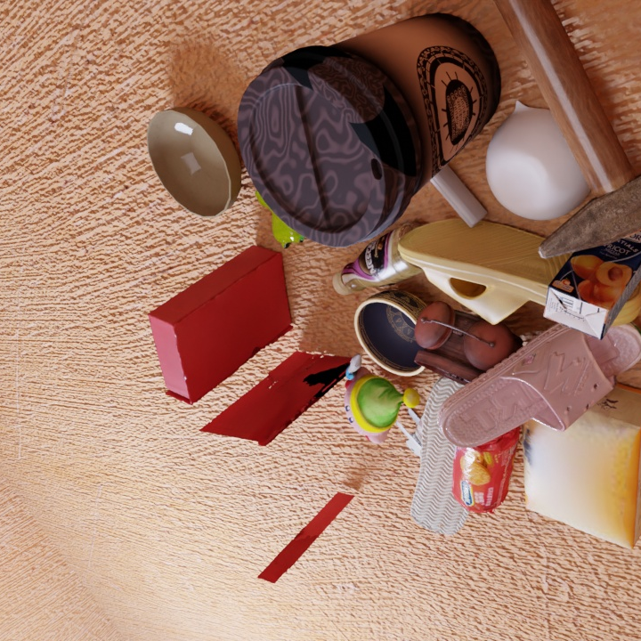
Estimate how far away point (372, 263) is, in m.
0.971
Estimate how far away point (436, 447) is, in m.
1.080
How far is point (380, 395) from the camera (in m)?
1.054
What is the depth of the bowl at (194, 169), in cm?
109.2
